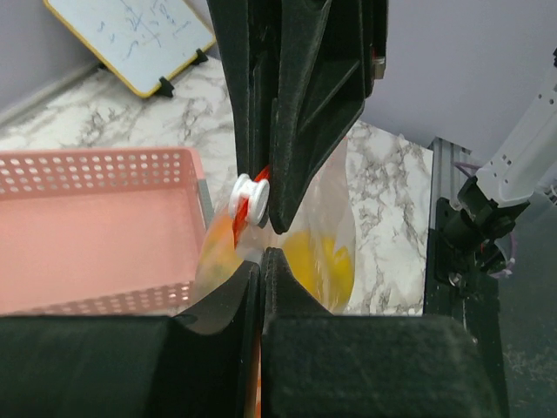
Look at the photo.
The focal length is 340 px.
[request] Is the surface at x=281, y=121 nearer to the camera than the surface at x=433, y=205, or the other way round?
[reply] the surface at x=281, y=121
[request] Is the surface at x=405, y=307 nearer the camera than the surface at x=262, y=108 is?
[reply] no
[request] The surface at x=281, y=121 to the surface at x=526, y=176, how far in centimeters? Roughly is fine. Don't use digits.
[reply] forty-five centimetres
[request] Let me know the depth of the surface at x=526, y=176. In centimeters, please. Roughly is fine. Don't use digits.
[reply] forty-four centimetres
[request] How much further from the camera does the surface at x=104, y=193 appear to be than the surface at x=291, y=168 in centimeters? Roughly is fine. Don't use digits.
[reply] thirty-seven centimetres
